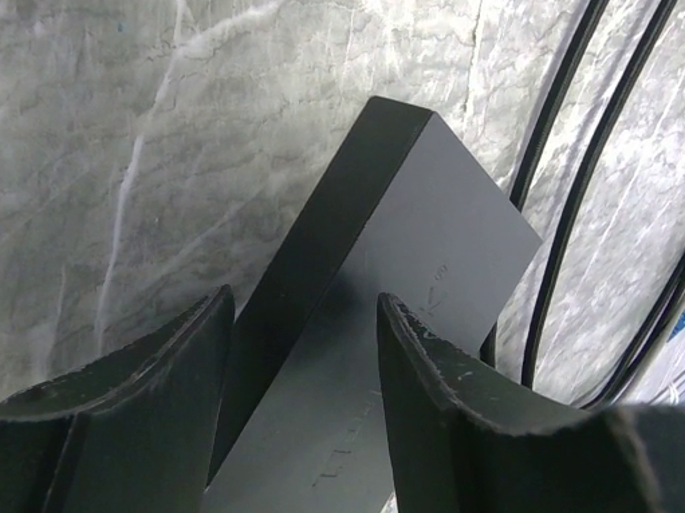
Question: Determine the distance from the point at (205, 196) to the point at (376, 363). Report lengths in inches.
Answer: 3.0 in

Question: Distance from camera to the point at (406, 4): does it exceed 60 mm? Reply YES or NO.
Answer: YES

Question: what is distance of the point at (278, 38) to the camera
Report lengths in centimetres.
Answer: 13.2 cm

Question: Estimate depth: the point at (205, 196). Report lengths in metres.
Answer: 0.137 m

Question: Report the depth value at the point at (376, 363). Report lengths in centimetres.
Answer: 17.1 cm

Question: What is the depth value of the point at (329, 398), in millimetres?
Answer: 162 mm

